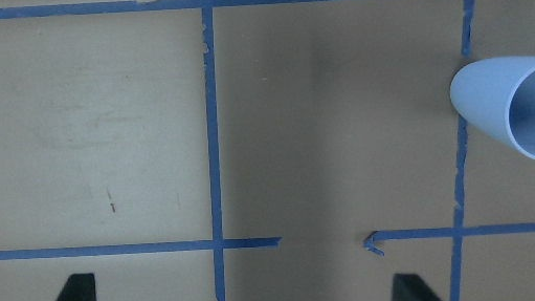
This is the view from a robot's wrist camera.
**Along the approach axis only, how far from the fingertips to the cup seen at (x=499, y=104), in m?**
0.21 metres

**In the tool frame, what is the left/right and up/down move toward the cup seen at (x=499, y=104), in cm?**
21 centimetres right, 4 centimetres up

